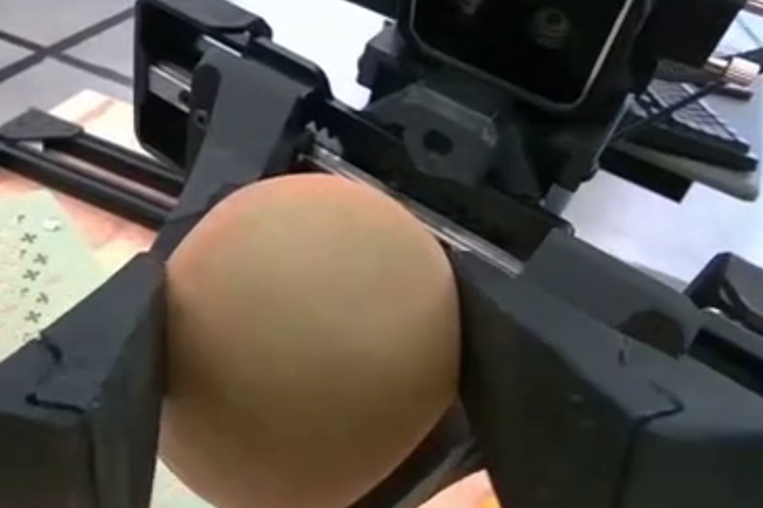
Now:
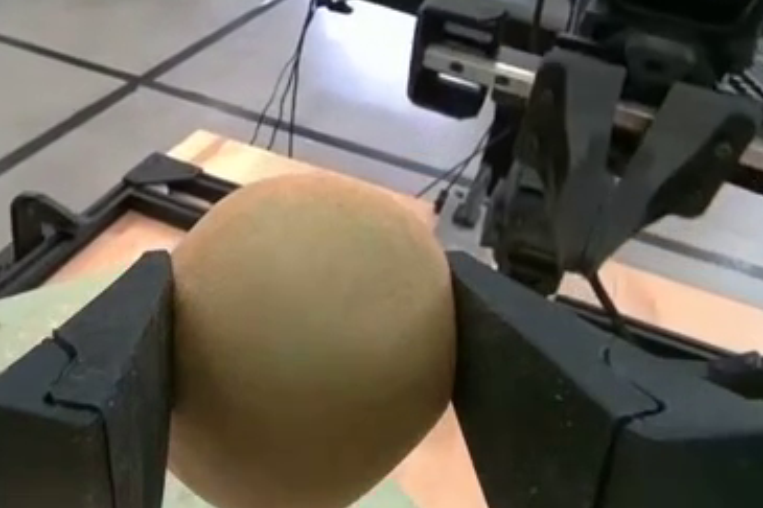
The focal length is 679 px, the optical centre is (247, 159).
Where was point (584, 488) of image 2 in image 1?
on the gripper
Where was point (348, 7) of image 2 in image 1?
out of view
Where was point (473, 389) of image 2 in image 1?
on the gripper
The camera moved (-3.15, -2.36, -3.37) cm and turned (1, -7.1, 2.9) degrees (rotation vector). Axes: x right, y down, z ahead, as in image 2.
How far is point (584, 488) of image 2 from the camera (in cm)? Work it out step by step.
Match in image 1: it moves with the camera, so can't triangulate
Estimated depth ~ 7.1 cm
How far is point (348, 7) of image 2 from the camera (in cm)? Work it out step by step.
Match in image 1: out of view, so can't triangulate
Estimated depth ~ 114.2 cm
